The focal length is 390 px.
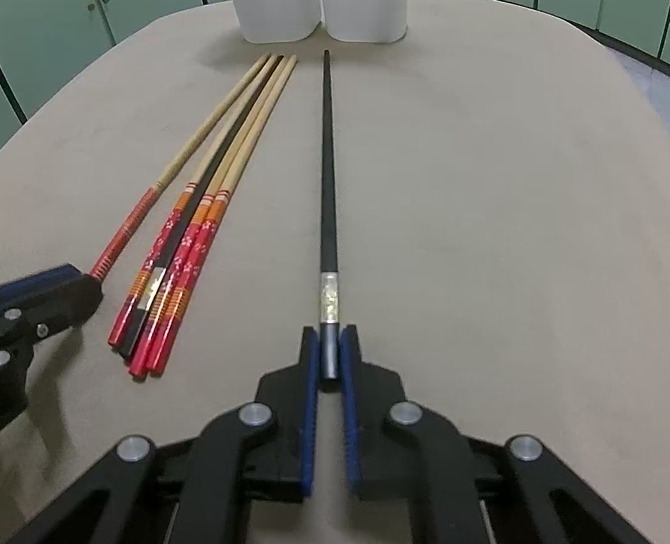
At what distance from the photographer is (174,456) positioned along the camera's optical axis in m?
0.070

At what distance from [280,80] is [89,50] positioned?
135.1 cm

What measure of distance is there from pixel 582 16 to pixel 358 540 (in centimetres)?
224.3

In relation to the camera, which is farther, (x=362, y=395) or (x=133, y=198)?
(x=133, y=198)

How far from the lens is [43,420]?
0.384ft

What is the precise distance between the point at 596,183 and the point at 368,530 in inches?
7.14

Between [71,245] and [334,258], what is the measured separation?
140 mm

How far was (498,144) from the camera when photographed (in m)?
0.182

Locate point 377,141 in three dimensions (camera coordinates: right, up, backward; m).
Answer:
(0.022, 0.066, -0.190)

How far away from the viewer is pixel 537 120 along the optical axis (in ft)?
0.631

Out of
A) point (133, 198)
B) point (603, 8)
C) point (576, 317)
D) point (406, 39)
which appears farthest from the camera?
point (603, 8)

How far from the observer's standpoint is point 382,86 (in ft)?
0.729

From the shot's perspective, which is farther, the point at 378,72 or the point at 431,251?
the point at 378,72

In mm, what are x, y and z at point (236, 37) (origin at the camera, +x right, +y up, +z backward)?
(-90, 214, -302)

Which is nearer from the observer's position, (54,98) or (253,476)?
(253,476)

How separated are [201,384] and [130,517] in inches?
3.06

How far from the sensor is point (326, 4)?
0.248 m

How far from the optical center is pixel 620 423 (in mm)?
98

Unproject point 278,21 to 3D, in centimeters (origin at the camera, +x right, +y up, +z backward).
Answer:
(-4.5, 20.0, -26.4)

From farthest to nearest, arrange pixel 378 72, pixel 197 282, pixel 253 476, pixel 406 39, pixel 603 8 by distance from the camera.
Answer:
pixel 603 8, pixel 406 39, pixel 378 72, pixel 197 282, pixel 253 476

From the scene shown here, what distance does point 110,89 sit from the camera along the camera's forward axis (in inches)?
11.06

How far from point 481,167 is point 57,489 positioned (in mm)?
230

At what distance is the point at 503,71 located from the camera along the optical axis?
227 millimetres
